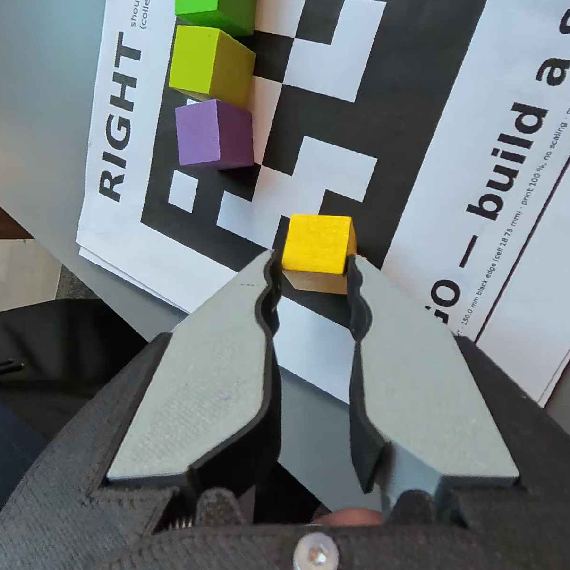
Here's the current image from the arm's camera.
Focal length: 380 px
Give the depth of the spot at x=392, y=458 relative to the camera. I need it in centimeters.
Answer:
Close to 6.7 cm.
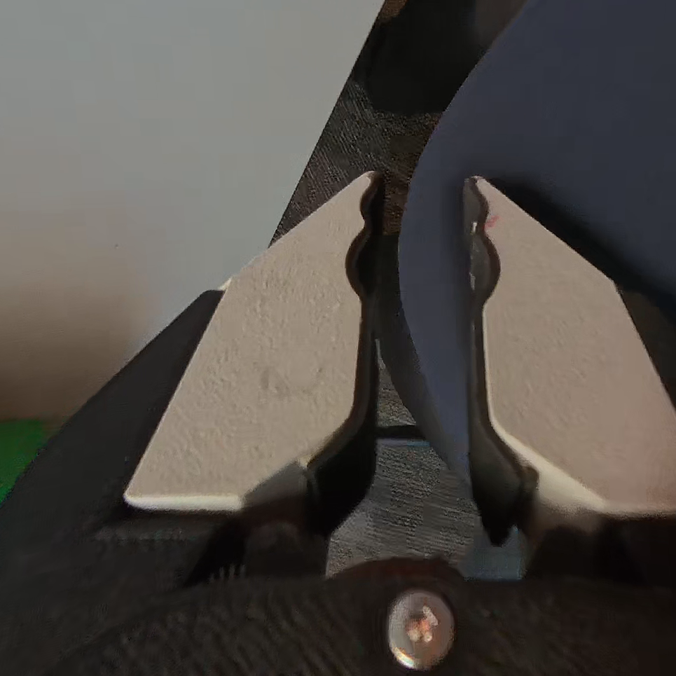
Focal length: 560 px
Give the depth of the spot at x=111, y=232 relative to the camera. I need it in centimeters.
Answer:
Close to 23.3 cm.
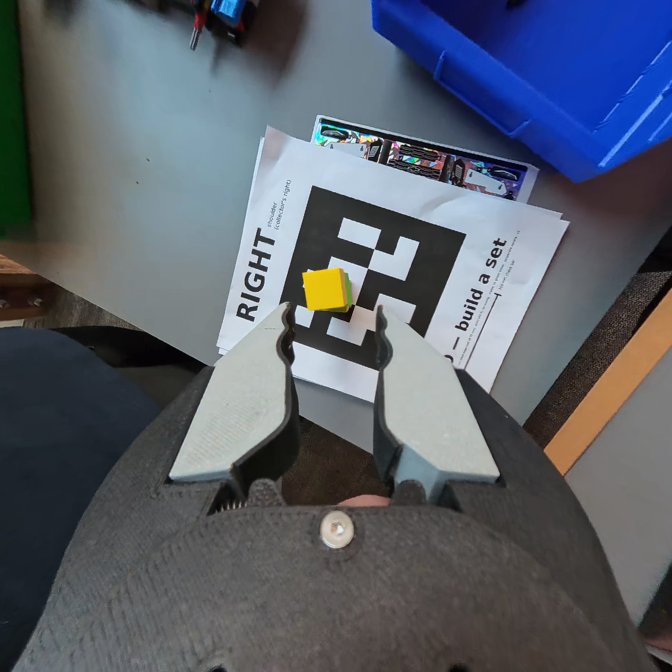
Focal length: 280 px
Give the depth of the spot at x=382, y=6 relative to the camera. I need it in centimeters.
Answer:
Close to 19.7 cm.
